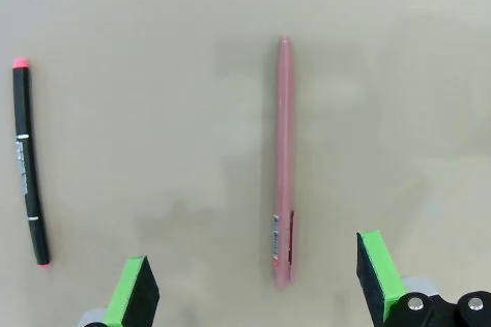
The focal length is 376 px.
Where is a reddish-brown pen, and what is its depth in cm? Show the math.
Pixel: (283, 164)
Endpoints: (282, 287), (288, 39)
Span in the image = √((288 − 282)² + (287 − 39)²) = 248 px
Physical span ≈ 14.3 cm
Distance = focal length × physical span ÷ span in the image = 376 × 14.3 ÷ 248 = 21.7 cm
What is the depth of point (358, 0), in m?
0.197
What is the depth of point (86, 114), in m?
0.211
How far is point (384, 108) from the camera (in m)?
0.203
